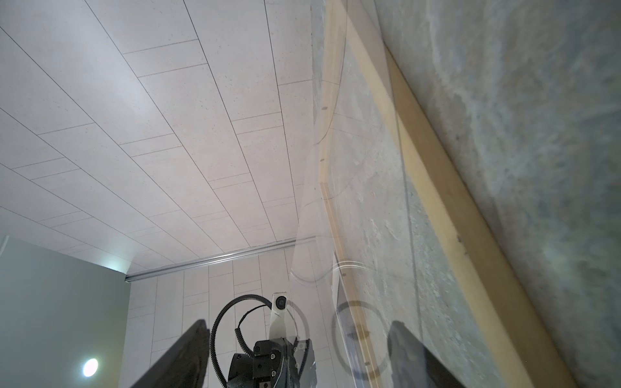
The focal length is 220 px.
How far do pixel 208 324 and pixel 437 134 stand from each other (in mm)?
1113

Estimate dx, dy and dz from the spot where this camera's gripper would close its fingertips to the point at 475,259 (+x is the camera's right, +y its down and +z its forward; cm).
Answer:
(7.9, -3.0, 0.2)

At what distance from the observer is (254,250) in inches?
43.11

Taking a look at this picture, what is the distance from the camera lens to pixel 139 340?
96.7cm

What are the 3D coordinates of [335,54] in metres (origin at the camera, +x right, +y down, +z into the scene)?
(0.041, -0.169, 0.252)

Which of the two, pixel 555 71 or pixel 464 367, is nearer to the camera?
pixel 555 71

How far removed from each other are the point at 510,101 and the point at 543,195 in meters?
0.04

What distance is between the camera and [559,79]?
6.8 centimetres

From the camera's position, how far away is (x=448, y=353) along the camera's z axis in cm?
15.1

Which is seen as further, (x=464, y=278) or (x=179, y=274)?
(x=179, y=274)

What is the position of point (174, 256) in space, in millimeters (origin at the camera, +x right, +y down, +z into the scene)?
(-581, 200, 1007)

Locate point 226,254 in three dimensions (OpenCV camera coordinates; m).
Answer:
(-0.368, 0.210, 1.090)

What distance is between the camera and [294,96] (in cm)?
49.5

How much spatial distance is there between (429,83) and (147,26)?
1.459 ft

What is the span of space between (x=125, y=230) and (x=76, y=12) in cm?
63.8

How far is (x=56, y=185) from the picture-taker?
0.56m

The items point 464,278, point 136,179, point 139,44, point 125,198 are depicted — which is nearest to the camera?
point 464,278

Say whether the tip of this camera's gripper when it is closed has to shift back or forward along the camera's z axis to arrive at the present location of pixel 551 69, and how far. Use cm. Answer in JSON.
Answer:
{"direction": "back", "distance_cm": 2.5}

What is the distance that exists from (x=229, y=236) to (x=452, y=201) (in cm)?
95.0

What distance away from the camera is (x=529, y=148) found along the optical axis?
0.08 metres

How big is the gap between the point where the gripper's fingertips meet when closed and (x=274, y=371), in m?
0.34

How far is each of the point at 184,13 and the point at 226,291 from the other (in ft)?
3.17

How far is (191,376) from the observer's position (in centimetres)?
7.6

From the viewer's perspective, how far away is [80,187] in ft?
1.91

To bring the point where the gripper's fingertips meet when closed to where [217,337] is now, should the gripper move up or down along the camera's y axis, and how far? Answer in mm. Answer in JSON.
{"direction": "down", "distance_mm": 469}

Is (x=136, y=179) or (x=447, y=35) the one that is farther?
(x=136, y=179)

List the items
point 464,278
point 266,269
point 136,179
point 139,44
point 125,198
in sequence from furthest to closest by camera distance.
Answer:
point 266,269 → point 125,198 → point 136,179 → point 139,44 → point 464,278
